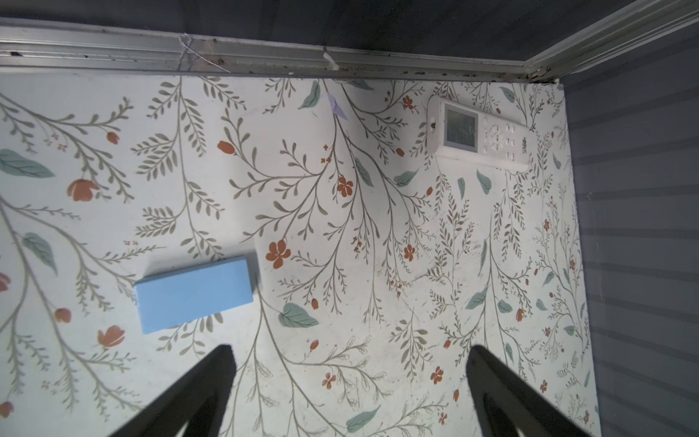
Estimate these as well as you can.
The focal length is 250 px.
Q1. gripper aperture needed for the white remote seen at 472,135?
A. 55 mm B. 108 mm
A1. A.

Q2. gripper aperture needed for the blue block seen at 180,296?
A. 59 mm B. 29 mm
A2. B.

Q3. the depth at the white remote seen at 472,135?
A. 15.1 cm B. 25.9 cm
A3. B.

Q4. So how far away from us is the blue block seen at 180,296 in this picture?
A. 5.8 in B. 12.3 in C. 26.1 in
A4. A.

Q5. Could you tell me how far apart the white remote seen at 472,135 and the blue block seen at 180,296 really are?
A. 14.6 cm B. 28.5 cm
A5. B.

